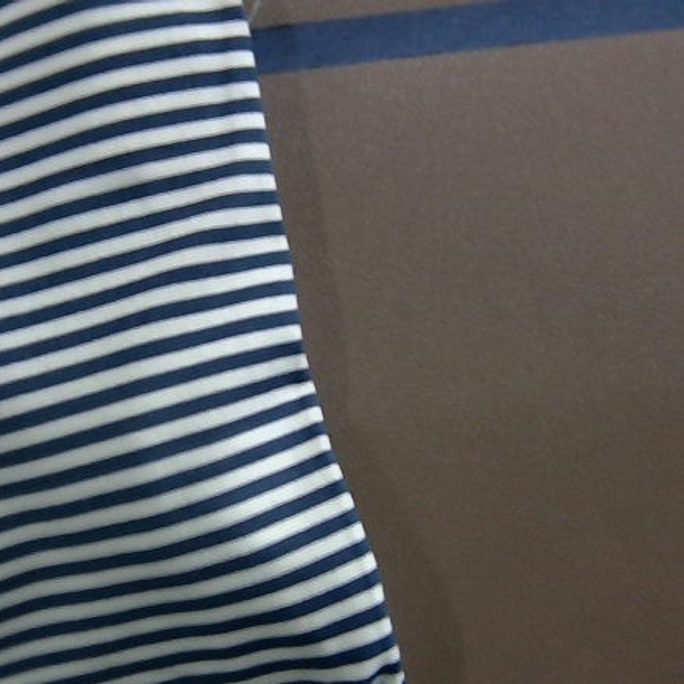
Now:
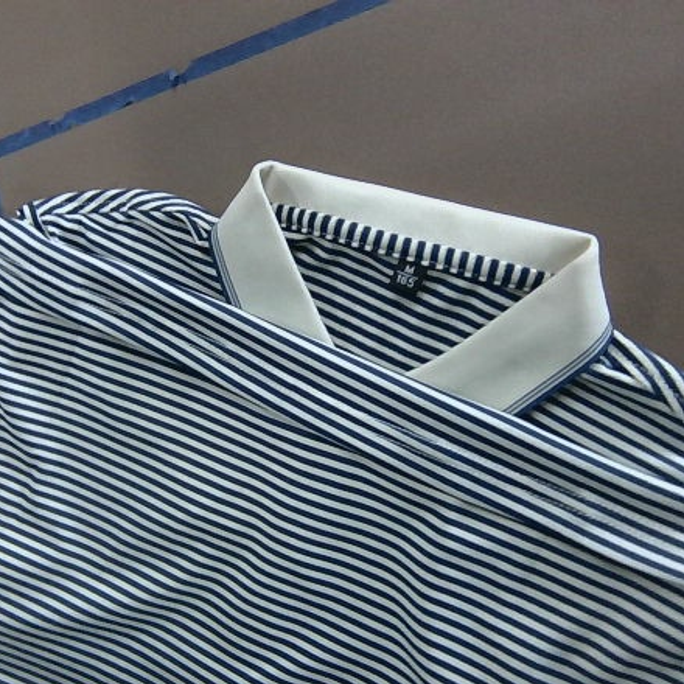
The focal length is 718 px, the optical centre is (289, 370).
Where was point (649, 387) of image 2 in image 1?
out of view
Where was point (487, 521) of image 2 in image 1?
out of view
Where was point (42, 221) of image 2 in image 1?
out of view
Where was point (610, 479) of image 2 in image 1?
out of view
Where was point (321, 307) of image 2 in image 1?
out of view
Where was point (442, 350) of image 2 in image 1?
out of view
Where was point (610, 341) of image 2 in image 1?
out of view
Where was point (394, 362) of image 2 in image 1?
out of view
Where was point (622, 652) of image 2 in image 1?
out of view
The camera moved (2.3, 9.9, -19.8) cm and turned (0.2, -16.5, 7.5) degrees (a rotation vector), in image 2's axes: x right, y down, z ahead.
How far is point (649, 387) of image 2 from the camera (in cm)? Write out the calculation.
Match in image 1: out of view, so can't triangulate
Depth ≈ 27.5 cm
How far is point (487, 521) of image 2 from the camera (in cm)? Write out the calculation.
Match in image 1: out of view, so can't triangulate
Depth ≈ 27.8 cm
